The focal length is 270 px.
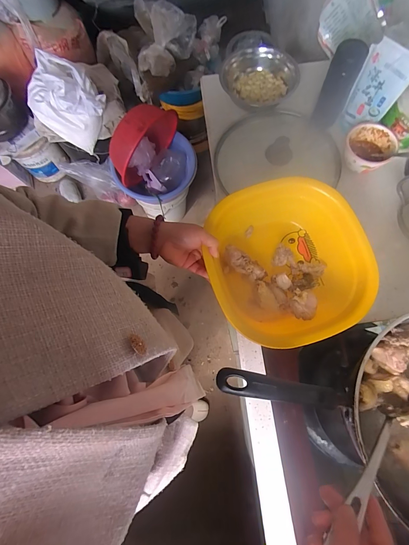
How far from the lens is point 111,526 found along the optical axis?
0.721 ft

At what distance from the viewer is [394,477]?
40.0cm

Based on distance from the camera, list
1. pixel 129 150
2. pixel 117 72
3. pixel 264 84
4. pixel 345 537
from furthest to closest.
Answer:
pixel 117 72 → pixel 129 150 → pixel 264 84 → pixel 345 537

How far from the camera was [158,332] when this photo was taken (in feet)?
0.908

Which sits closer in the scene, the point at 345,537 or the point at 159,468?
the point at 345,537

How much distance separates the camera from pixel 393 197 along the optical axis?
25.04 inches

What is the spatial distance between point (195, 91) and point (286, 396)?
1238mm

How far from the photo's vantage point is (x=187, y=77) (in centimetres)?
118.1

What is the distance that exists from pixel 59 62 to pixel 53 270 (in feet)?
3.844

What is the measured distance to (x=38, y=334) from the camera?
0.648ft

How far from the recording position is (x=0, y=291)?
0.187m

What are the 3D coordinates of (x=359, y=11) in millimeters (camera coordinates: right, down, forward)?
(369, -621, 646)

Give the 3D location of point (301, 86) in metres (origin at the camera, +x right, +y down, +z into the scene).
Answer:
(0.243, -0.470, 0.684)

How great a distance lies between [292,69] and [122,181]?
0.682 metres

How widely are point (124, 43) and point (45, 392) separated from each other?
158.2 centimetres

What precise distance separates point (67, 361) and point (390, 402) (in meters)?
0.448

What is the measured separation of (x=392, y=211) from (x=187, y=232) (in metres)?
0.539

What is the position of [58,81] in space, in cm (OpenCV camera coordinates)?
(-53.2, -69.5, 98.6)

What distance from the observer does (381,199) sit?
25.75 inches

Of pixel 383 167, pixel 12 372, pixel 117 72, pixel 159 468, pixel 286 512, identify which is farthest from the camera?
pixel 117 72

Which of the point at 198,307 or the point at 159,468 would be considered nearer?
the point at 159,468

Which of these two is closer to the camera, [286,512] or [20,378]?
[20,378]

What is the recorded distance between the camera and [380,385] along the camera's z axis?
0.407m
